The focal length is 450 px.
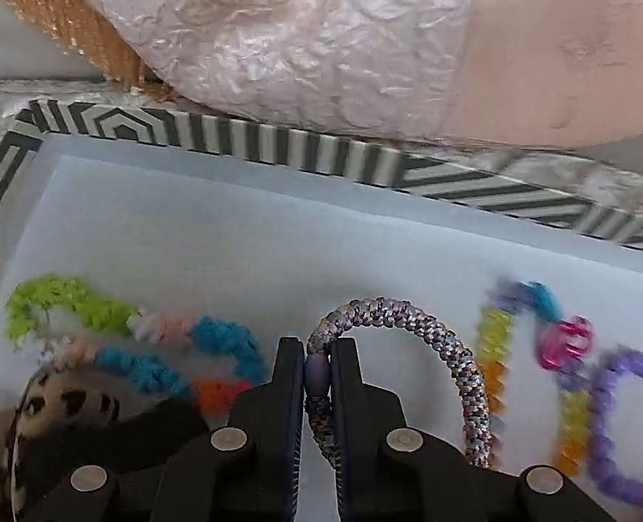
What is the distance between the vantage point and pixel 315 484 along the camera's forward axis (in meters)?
0.128

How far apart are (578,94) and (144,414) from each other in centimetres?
17.9

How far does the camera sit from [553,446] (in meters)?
0.136

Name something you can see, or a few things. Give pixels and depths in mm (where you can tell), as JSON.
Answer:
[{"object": "woven cord bracelet", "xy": [445, 349]}, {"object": "striped tray", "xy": [496, 185], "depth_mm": 145}, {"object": "fuzzy multicoloured band", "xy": [129, 339]}, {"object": "leopard-print scrunchie", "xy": [56, 405], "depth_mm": 105}]

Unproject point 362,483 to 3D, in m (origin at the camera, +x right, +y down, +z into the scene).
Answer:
(0.007, 0.040, 0.074)

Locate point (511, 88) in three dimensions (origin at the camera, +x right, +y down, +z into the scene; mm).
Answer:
(68, -61, 143)

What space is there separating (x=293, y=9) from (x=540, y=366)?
0.157 m

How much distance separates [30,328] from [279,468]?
0.117m

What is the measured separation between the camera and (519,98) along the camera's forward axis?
0.479 ft

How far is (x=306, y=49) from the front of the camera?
5.79 inches

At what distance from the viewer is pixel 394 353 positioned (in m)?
0.148

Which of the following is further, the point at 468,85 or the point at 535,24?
the point at 468,85

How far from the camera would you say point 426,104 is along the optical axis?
6.00 inches

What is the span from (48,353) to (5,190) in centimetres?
6.4

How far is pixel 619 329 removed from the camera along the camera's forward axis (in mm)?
156

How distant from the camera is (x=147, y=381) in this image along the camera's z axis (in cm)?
12.6

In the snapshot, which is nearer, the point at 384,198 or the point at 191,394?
the point at 191,394
